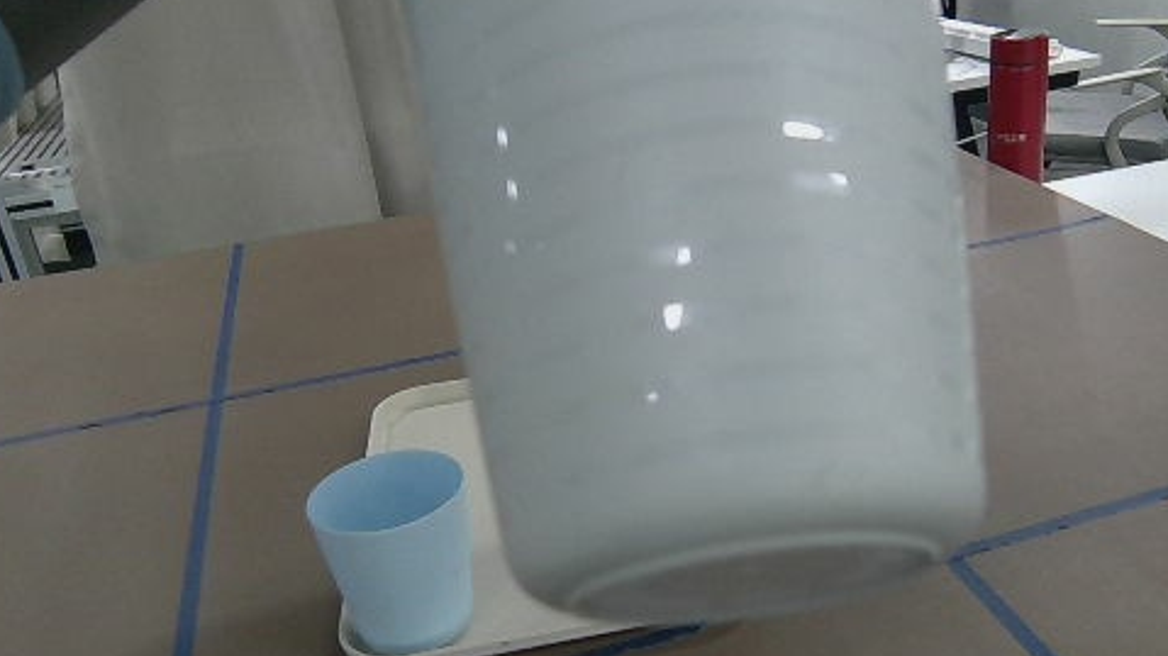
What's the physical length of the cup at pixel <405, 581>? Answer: About 100 millimeters.
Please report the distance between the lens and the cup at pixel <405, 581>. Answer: About 543 millimeters.
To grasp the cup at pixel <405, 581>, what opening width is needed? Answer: About 66 millimeters.
